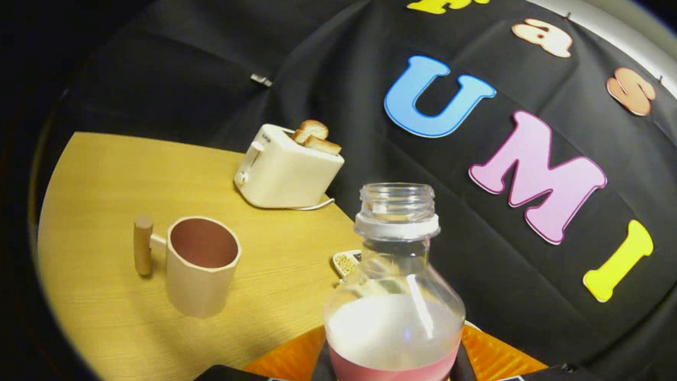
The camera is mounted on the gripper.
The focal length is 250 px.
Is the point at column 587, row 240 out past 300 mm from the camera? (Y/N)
Y
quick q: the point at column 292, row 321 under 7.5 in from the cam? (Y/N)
N
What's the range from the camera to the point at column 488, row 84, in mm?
589
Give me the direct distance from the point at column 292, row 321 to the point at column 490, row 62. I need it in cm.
90.1
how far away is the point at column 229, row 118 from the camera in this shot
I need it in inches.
41.1
